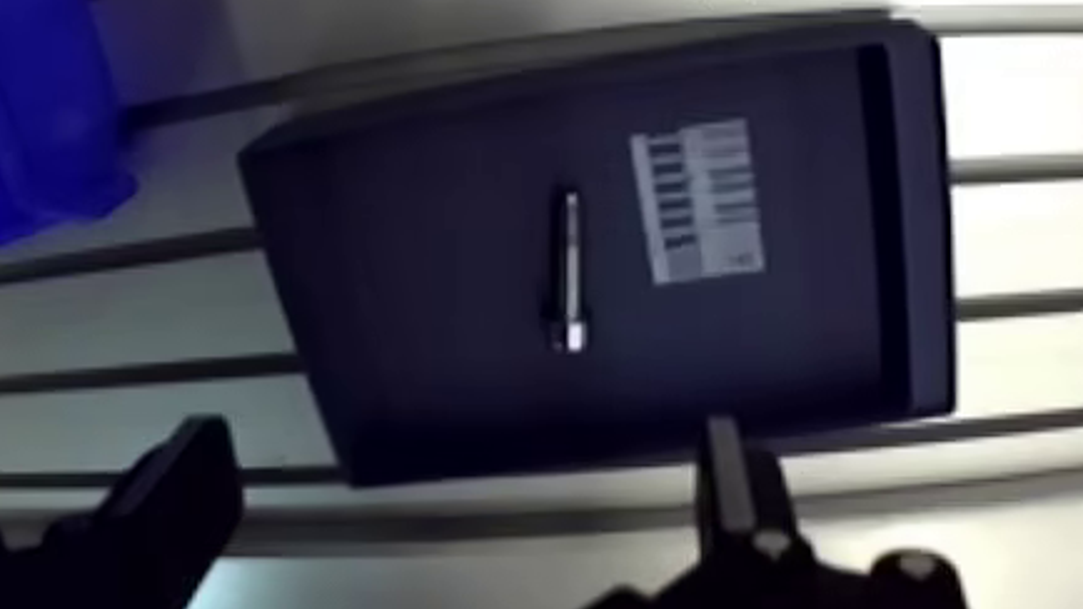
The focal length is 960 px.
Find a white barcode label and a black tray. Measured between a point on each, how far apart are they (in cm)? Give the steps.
White barcode label: pixel (697, 178), depth ≈ 29.4 cm
Black tray: pixel (794, 343), depth ≈ 31.8 cm
Difference across the image ≈ 6.2 cm
Depth difference = 31.8 − 29.4 = 2.4 cm
Straight-line distance = √(difference across the image² + depth difference²) = √(6.2² + 2.4²) = 6.6 cm
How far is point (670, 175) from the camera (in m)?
0.294
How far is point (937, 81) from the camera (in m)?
0.254
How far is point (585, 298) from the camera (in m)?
0.306
